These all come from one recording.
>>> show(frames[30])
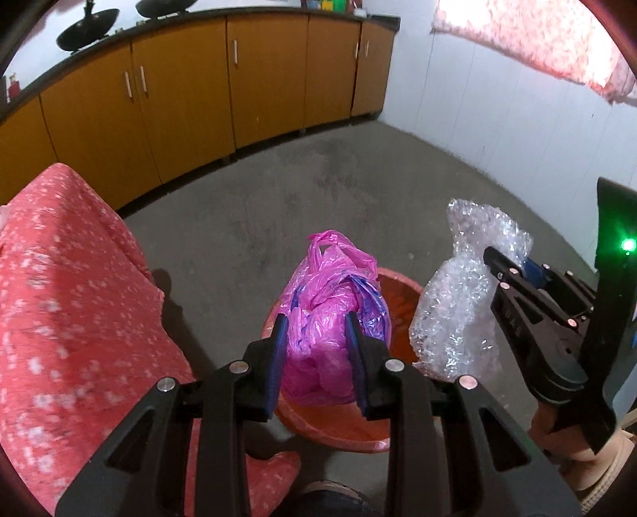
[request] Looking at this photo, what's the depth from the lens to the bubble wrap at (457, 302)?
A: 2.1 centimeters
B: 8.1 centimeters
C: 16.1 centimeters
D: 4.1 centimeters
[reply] C
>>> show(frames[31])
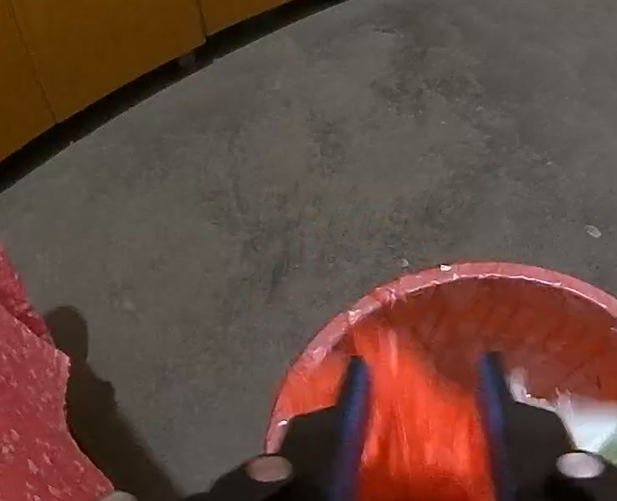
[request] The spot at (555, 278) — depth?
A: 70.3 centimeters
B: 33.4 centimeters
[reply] B
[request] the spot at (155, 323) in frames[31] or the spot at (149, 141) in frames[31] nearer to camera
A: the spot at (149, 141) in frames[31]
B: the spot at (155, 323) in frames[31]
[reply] B
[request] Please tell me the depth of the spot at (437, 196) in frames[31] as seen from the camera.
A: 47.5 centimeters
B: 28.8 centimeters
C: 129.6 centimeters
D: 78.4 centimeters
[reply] D
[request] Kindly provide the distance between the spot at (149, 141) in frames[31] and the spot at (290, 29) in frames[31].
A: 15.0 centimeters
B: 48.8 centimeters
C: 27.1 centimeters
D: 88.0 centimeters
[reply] B
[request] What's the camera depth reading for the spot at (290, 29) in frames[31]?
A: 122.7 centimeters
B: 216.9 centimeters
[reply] A
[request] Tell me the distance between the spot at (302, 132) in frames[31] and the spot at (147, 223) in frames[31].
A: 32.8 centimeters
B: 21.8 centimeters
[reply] A
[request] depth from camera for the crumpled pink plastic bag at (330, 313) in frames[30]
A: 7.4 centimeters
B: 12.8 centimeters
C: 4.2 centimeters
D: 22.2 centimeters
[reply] B
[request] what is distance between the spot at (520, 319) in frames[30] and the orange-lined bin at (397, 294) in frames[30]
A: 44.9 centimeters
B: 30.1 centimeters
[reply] B
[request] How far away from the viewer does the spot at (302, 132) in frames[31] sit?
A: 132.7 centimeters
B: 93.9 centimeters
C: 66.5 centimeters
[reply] B
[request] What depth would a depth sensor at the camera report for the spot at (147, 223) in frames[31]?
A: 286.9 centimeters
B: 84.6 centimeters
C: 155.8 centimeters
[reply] B
